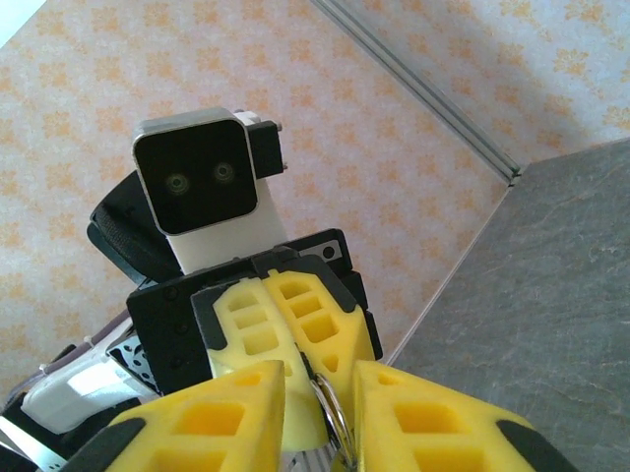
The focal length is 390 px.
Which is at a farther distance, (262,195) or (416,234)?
(416,234)

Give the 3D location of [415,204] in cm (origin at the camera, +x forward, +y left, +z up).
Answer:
(86.0, -21.6, 6.4)

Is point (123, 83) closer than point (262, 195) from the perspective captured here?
No

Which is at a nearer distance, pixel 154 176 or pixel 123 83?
pixel 154 176

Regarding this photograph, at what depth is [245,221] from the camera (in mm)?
166

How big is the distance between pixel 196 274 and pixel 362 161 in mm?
713

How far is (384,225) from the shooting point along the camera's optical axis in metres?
0.84

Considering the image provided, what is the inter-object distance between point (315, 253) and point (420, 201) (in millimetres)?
718

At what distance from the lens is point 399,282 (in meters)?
0.85

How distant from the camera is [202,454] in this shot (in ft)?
0.19

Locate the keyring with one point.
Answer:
[332,408]

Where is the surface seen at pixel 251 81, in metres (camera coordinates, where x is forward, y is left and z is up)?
(0.784, 0.138, 0.310)

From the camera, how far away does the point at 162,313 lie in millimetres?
153

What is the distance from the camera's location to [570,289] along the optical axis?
51.0 cm

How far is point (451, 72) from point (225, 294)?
77.7 cm

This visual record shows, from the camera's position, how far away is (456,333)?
0.65 m

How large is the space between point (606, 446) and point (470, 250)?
458 millimetres

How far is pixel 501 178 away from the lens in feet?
2.95
